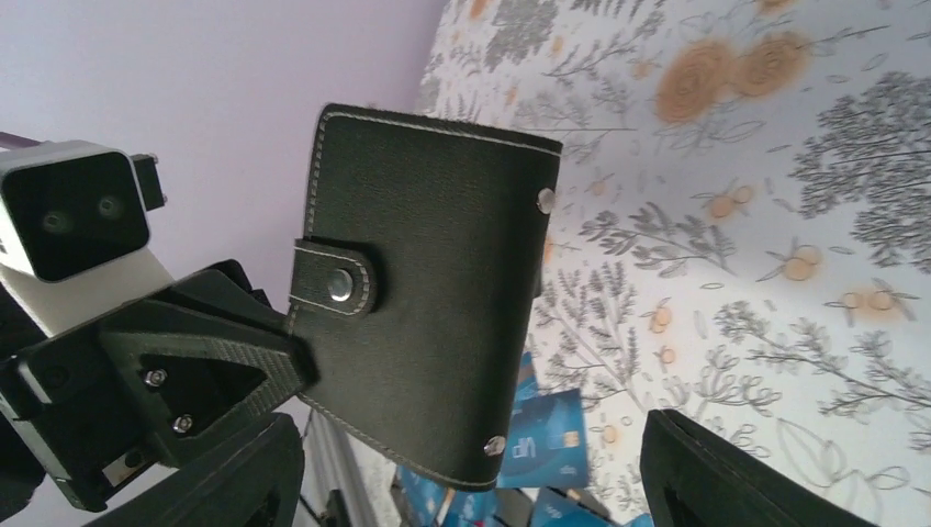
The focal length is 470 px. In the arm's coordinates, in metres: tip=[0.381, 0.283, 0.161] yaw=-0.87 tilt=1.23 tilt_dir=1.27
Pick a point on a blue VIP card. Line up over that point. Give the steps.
Blue VIP card: pixel (545, 461)
Spot straight below the gripper: (837, 465)
Offset right in the picture ~ -0.156 m
Offset up in the picture ~ 0.011 m
Picture right, in the arm's axes = (cos(yaw), sin(yaw)) = (cos(-0.87), sin(-0.87)) = (0.645, -0.764)
Picture up, in the arm's axes = (-sin(yaw), cos(yaw)) = (0.764, 0.645)
Move = offset right * picture right + offset up * picture up = -0.156 * (0.645, -0.764) + 0.011 * (0.764, 0.645) = (-0.092, 0.126) m
Goal = tip + move = (0.381, 0.283) + (-0.092, 0.126) = (0.289, 0.409) m
Distance to move = sqrt((-0.092)**2 + 0.126**2) = 0.156 m
Lined up to begin with (within 0.02 m)? 0.156 >= 0.02, so no
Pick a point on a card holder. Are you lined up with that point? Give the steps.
Card holder: pixel (418, 249)
Spot straight below the gripper: (837, 465)
Offset right in the picture ~ -0.028 m
Offset up in the picture ~ 0.055 m
Picture right, in the arm's axes = (cos(yaw), sin(yaw)) = (cos(-0.87), sin(-0.87)) = (0.645, -0.764)
Picture up, in the arm's axes = (-sin(yaw), cos(yaw)) = (0.764, 0.645)
Move = offset right * picture right + offset up * picture up = -0.028 * (0.645, -0.764) + 0.055 * (0.764, 0.645) = (0.024, 0.057) m
Goal = tip + move = (0.381, 0.283) + (0.024, 0.057) = (0.405, 0.340) m
Distance to move = sqrt(0.024**2 + 0.057**2) = 0.062 m
Lined up (within 0.02 m)? 0.062 >= 0.02, so no
